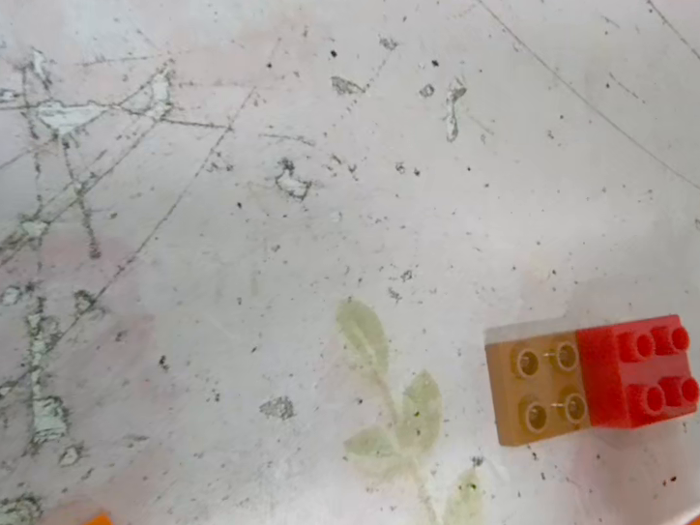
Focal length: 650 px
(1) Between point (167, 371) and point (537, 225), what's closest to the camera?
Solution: Point (167, 371).
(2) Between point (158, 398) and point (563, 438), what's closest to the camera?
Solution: Point (158, 398).
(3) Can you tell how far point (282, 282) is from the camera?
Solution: 0.203 m.
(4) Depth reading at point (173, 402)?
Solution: 0.188 m.
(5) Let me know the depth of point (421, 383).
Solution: 0.213 m.
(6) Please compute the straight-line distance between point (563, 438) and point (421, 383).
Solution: 0.058 m.
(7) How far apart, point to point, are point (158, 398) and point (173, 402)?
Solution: 0.004 m.
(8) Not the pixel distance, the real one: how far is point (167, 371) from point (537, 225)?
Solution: 0.135 m.
